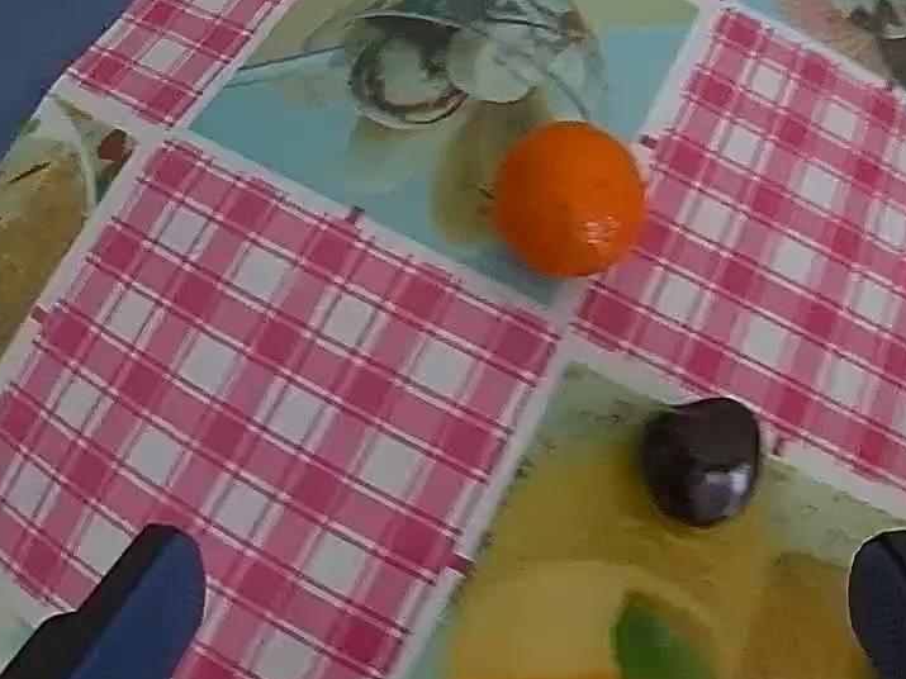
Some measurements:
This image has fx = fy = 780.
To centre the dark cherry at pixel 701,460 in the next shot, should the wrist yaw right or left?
right
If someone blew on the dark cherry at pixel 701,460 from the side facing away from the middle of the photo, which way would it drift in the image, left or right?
left
